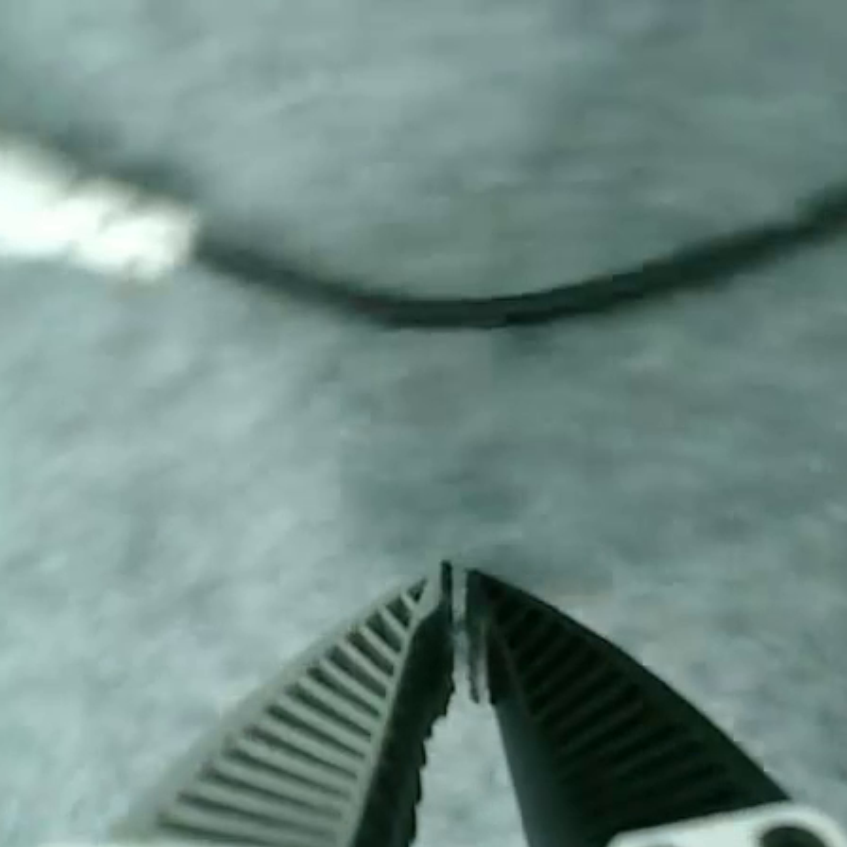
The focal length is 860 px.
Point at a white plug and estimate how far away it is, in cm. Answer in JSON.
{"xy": [19, 203], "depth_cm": 12.7}
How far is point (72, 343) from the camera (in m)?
0.135
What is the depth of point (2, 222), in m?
0.128
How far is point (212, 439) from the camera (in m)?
0.139
